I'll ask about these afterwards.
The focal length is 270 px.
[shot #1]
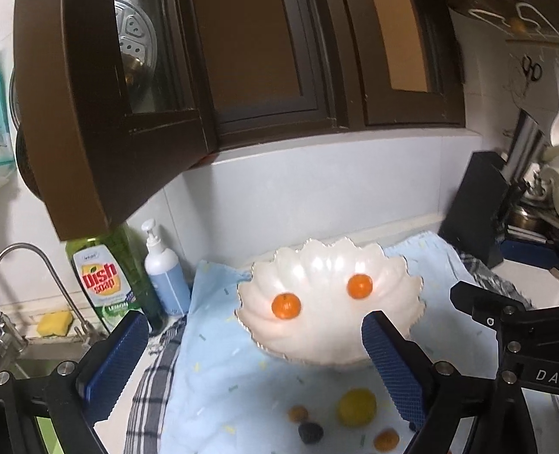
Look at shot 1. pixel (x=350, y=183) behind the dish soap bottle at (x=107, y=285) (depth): 160 mm.
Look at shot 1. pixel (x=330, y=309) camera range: 421 mm.
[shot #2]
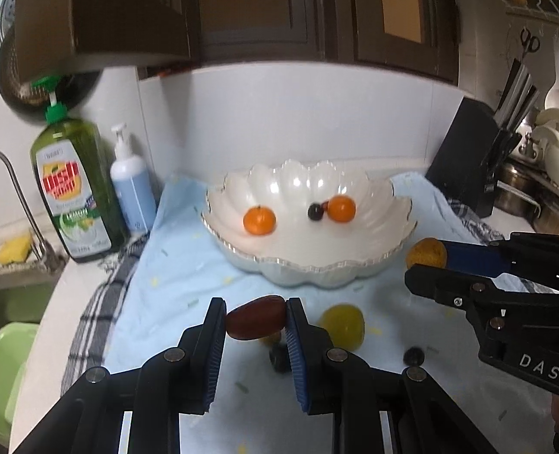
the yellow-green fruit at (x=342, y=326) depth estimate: 213 mm.
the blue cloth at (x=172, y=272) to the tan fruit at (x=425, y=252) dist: 295 mm.
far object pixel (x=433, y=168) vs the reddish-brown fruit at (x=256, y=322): Pixel (x=433, y=168).
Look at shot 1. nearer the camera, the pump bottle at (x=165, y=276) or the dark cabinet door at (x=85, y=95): The dark cabinet door.
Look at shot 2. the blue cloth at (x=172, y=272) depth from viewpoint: 323 mm.
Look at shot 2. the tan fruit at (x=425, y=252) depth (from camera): 138 mm.
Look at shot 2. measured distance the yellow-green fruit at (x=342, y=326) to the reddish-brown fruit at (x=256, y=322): 127 mm.
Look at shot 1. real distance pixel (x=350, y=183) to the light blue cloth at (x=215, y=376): 405 mm.
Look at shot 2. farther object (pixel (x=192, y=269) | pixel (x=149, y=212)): Pixel (x=149, y=212).
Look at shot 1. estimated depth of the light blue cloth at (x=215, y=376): 322 mm.
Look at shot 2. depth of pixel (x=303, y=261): 337 mm.
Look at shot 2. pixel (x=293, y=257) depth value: 344 mm.
